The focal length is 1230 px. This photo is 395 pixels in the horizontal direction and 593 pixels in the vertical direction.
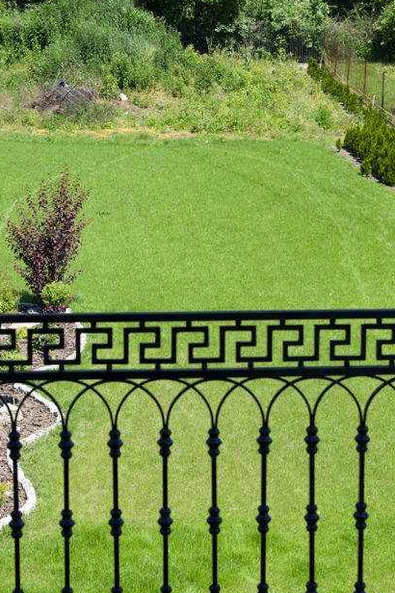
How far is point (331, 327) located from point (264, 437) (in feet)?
1.31

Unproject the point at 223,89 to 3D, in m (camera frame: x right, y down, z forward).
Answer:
(0.53, -4.14, 24.50)

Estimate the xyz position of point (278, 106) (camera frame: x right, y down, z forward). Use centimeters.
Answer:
(153, -357, 2310)

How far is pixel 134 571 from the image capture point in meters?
7.18

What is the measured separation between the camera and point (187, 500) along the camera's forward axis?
326 inches

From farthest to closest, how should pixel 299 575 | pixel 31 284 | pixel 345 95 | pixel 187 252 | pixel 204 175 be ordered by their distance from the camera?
pixel 345 95 → pixel 204 175 → pixel 187 252 → pixel 31 284 → pixel 299 575

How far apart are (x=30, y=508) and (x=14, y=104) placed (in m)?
16.1

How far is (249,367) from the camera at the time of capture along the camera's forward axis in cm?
375

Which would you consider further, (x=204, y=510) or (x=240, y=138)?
(x=240, y=138)

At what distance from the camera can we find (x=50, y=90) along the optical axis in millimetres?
23331

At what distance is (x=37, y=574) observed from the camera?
284 inches

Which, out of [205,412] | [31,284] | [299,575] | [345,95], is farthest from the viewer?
[345,95]

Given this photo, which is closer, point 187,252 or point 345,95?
point 187,252

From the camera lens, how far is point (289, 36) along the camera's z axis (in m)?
29.4

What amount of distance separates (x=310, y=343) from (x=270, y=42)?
61.4ft

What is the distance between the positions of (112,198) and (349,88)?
8.82m

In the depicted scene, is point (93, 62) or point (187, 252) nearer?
point (187, 252)

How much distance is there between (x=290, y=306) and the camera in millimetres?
12710

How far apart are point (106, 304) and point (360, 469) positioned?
8.97m

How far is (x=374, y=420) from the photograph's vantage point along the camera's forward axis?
9.76 meters

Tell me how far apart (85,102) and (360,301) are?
36.7 feet

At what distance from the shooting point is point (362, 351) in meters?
3.89

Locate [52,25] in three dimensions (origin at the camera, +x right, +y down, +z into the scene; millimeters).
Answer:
(-3108, -5817, 26179)
